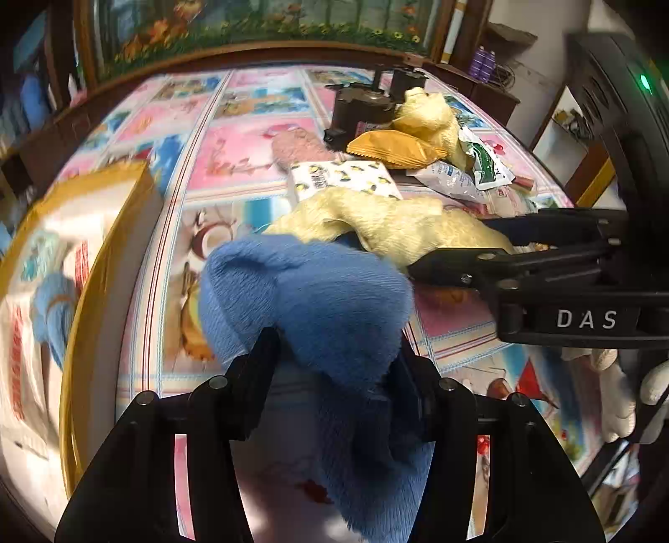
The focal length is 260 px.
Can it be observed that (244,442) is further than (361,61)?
No

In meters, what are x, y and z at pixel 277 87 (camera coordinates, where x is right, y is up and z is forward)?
(-0.086, 0.299, 0.331)

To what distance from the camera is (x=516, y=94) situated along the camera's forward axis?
992 millimetres

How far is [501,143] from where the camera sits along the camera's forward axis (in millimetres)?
300

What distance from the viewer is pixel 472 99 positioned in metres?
1.020

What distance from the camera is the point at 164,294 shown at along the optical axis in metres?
0.132

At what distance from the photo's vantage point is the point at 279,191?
0.188 metres

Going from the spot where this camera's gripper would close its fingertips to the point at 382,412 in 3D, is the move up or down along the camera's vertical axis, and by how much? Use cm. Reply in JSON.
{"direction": "down", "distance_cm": 2.5}

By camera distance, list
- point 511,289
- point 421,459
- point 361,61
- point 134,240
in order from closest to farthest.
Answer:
1. point 511,289
2. point 421,459
3. point 134,240
4. point 361,61

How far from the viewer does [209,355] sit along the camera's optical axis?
0.118 meters

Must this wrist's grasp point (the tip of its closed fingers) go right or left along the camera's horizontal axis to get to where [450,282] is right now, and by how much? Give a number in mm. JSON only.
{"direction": "right", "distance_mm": 54}

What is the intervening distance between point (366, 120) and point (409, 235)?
0.432 feet

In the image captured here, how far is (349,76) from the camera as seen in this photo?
408 millimetres

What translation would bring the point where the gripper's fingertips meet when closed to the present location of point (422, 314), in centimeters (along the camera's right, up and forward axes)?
(5.4, 1.0, 1.4)

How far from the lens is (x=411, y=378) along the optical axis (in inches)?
3.22

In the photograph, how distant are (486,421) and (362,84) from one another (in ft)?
0.907

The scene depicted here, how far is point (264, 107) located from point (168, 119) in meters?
0.141

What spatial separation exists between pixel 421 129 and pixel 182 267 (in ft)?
0.734

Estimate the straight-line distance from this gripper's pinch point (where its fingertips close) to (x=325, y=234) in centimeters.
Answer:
5.6

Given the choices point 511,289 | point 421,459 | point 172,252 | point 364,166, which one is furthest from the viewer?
point 364,166

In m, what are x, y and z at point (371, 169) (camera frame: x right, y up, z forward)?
(0.030, 0.076, 0.177)

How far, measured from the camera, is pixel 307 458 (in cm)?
9.7

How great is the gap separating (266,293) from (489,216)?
8.26 inches

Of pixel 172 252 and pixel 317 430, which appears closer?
pixel 317 430

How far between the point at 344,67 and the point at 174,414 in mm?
659

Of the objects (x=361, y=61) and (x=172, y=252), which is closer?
(x=172, y=252)

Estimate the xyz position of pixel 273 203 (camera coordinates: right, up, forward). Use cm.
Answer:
(-4.2, 5.1, 18.0)
